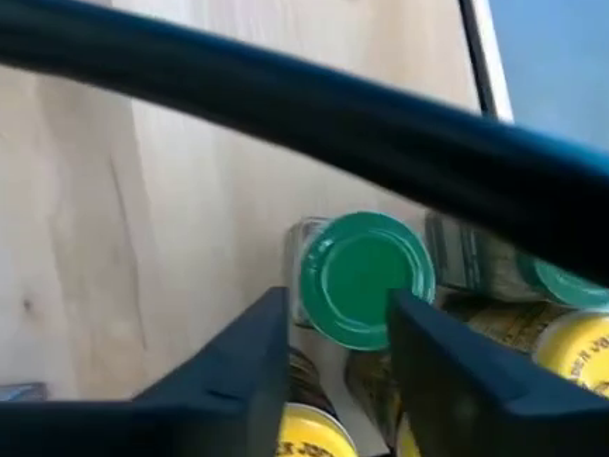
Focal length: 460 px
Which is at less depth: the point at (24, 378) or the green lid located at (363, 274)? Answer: The green lid located at (363, 274) sits closer.
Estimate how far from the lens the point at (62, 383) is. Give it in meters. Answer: The point at (62, 383) sits about 0.279 meters away.
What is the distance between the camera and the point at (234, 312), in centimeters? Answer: Roughly 24.8 centimeters.
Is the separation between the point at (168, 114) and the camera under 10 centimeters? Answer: Nope
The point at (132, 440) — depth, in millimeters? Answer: Depth: 34 millimeters.
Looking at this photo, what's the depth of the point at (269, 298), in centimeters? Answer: It's 9.7 centimeters away.
